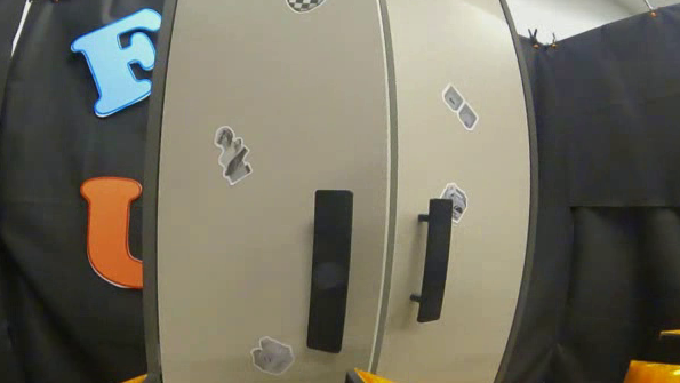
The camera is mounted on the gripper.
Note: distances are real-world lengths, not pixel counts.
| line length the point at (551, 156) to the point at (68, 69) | 154 centimeters |
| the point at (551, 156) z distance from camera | 113 centimeters |
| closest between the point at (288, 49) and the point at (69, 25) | the point at (288, 49) |
